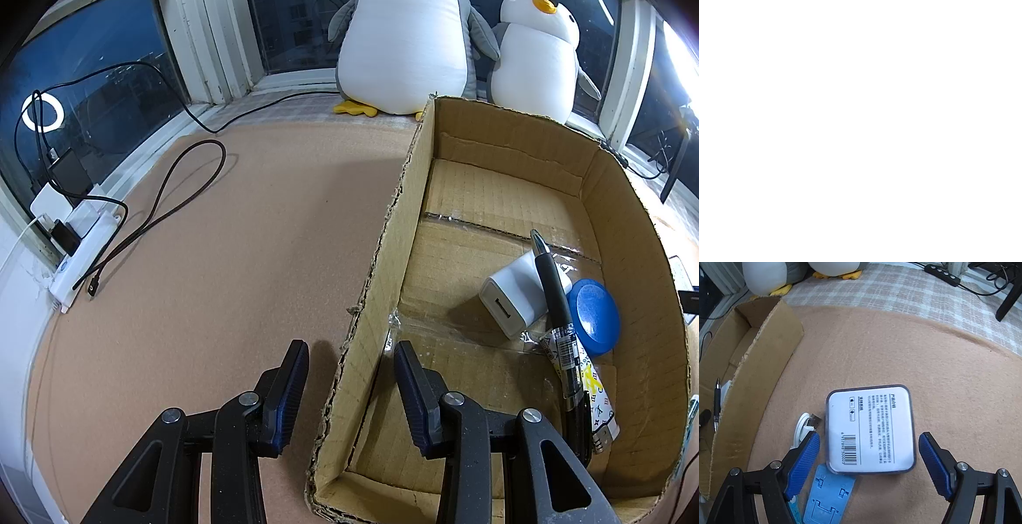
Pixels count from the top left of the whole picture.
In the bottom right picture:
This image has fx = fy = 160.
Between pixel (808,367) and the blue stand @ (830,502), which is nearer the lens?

The blue stand @ (830,502) is closer.

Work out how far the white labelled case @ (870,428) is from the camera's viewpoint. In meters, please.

Maybe 0.116 meters.

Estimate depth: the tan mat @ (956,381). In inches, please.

Maybe 5.4 inches.

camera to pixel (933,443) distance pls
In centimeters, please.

Roughly 9.2 centimeters from the viewpoint.

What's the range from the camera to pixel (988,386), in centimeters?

Pixel (988,386) sits about 12.8 centimeters away.

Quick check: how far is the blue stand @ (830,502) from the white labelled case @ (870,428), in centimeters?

Roughly 8.3 centimeters.

